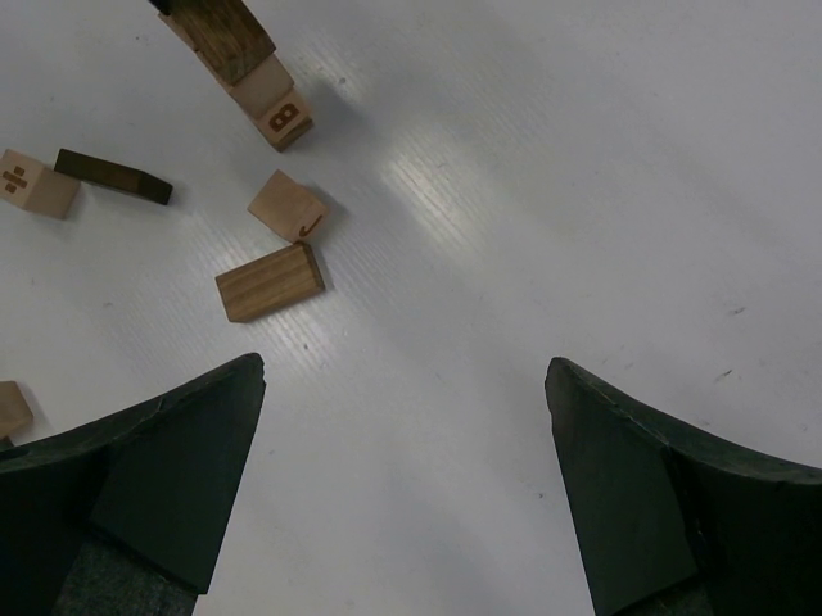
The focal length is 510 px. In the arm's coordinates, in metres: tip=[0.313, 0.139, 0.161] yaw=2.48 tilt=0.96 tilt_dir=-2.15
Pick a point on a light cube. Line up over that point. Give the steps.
Light cube: at (276, 103)
Where the gripper would land: (445, 356)
Error right in the image ≈ -0.087 m
Error up in the image ≈ 0.139 m
Image right, in the arm's axes = (cos(yaw), sin(yaw)) = (cos(2.48), sin(2.48)) = (-0.789, 0.614)
Image up, in the arm's axes = (-sin(yaw), cos(yaw)) = (-0.614, -0.789)
Move = error right × image right + error up × image up = -0.087 × (-0.789, 0.614) + 0.139 × (-0.614, -0.789) = (-0.017, -0.163) m
New position = tip + move = (0.313, 0.139) + (-0.017, -0.163) = (0.296, -0.024) m
Distance to move = √((-0.017)² + (-0.163)²) = 0.164 m
Lined up already (within 0.02 m)? 0.164 ≥ 0.02, so no
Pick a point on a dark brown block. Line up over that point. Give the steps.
Dark brown block: at (225, 36)
Where the gripper would land: (445, 356)
Error right in the image ≈ -0.093 m
Error up in the image ≈ 0.148 m
Image right, in the arm's axes = (cos(yaw), sin(yaw)) = (cos(2.48), sin(2.48)) = (-0.789, 0.614)
Image up, in the arm's axes = (-sin(yaw), cos(yaw)) = (-0.614, -0.789)
Move = error right × image right + error up × image up = -0.093 × (-0.789, 0.614) + 0.148 × (-0.614, -0.789) = (-0.017, -0.174) m
New position = tip + move = (0.313, 0.139) + (-0.017, -0.174) = (0.296, -0.035) m
Distance to move = √((-0.017)² + (-0.174)²) = 0.175 m
Lined up already (within 0.02 m)? 0.175 ≥ 0.02, so no
